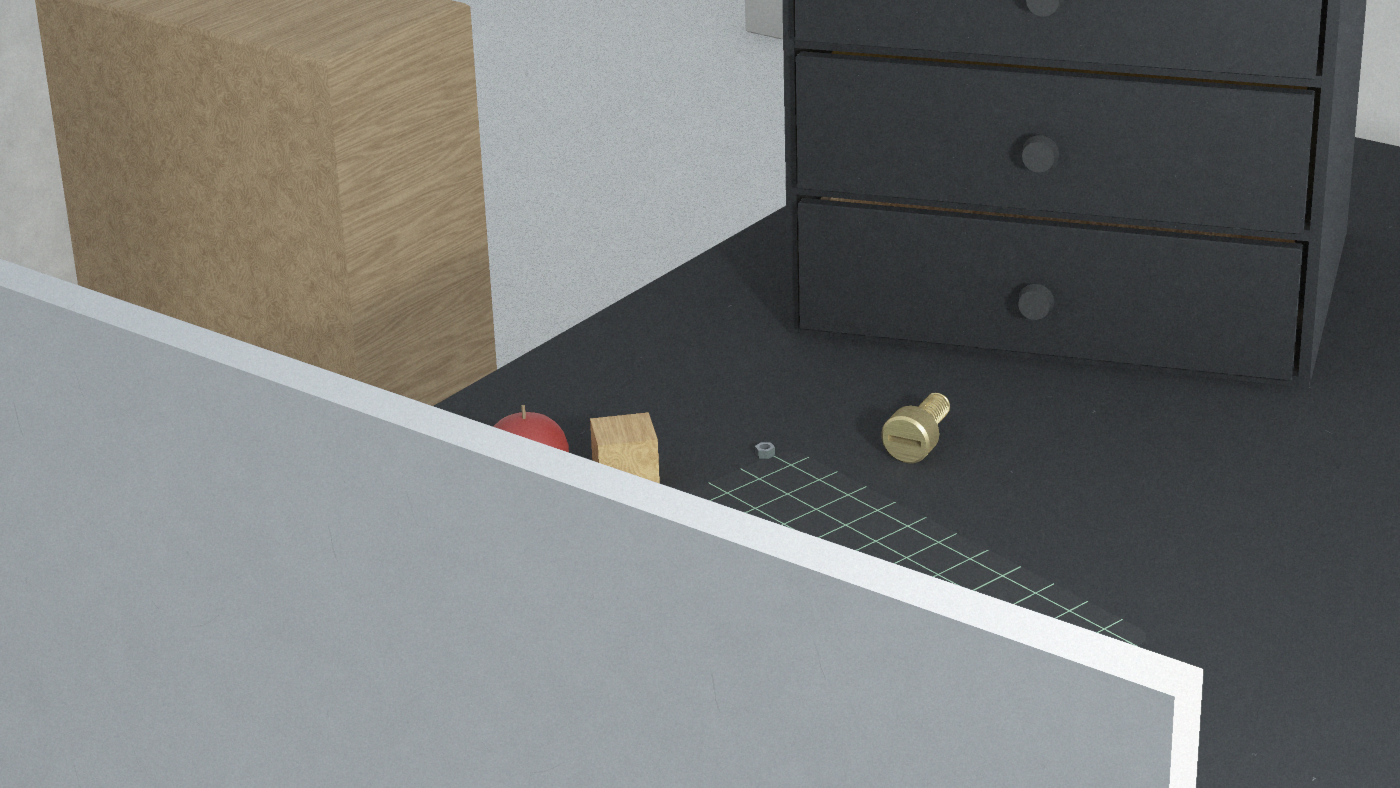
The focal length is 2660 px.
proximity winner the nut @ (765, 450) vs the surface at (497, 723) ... the surface at (497, 723)
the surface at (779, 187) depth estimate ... 4.47 m
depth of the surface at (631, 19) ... 5.27 m
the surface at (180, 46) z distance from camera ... 2.85 m
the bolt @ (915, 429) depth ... 1.92 m
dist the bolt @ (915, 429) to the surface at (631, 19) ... 3.45 m
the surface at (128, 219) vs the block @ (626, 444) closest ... the block @ (626, 444)
